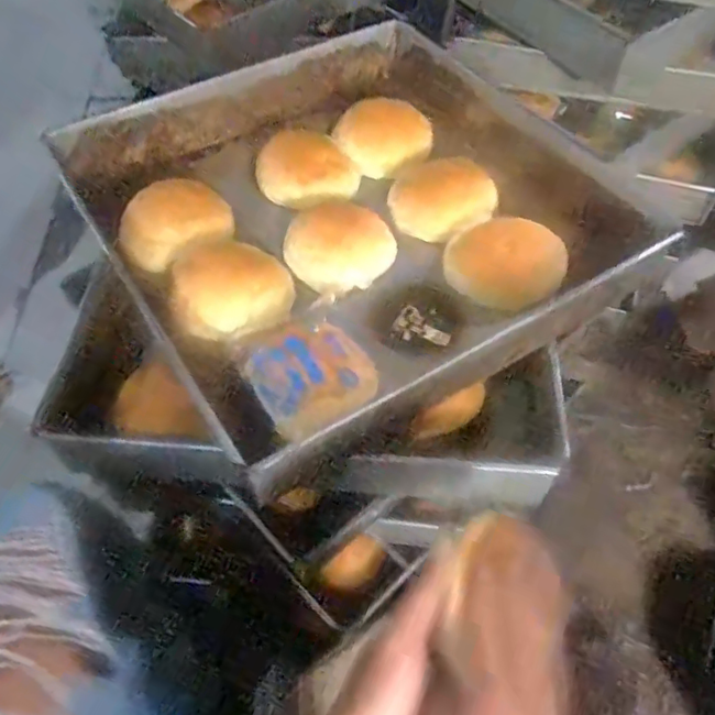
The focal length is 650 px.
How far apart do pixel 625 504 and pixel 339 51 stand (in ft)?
2.442

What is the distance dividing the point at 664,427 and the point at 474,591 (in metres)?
0.833

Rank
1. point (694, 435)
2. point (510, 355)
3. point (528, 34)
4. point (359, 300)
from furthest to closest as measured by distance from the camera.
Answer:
1. point (694, 435)
2. point (528, 34)
3. point (359, 300)
4. point (510, 355)

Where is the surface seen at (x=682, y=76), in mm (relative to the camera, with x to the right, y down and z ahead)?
(403, -348, 800)

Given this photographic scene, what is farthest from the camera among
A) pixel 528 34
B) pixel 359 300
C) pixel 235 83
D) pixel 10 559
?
pixel 528 34

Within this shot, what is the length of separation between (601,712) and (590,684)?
0.031 metres

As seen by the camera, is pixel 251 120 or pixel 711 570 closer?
pixel 251 120

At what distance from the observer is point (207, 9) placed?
42.63 inches

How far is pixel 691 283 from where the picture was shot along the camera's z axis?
4.149ft

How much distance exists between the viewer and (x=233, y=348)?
0.516 meters

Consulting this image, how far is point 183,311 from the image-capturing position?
532 mm

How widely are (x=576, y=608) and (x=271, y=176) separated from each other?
0.688 meters

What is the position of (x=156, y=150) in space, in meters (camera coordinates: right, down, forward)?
(-0.206, -0.213, 0.662)

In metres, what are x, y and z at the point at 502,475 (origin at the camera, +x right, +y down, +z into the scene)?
(0.112, 0.091, 0.499)

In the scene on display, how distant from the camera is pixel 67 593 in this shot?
1.391 feet

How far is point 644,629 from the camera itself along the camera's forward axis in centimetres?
87.9

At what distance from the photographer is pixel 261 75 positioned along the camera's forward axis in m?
0.676

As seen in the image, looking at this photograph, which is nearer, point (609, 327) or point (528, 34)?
point (528, 34)

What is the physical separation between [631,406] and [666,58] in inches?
21.21

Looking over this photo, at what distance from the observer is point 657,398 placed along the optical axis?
1099 millimetres

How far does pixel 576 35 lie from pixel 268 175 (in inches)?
18.23

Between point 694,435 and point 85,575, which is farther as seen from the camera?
point 694,435

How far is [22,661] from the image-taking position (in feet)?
1.325
